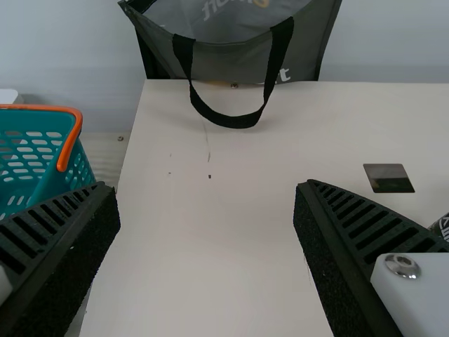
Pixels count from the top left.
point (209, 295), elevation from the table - 0 millimeters.
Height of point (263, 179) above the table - 0 millimeters.
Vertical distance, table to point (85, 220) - 242 millimeters.
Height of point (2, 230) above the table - 249 millimeters.
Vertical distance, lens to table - 329 millimeters.
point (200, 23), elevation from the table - 59 millimeters.
